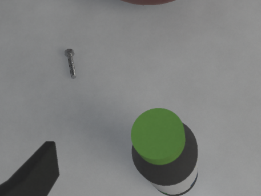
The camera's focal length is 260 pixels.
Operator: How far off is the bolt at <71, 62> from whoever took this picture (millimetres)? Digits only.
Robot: 313
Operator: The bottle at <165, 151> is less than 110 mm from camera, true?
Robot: no
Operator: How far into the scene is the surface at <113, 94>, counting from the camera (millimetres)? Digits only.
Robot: 290
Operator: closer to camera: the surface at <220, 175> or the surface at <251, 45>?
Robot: surface at <220, 175>
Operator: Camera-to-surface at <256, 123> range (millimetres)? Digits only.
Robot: 238
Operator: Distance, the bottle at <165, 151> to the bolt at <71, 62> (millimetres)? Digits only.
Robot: 208
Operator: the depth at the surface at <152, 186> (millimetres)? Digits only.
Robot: 236
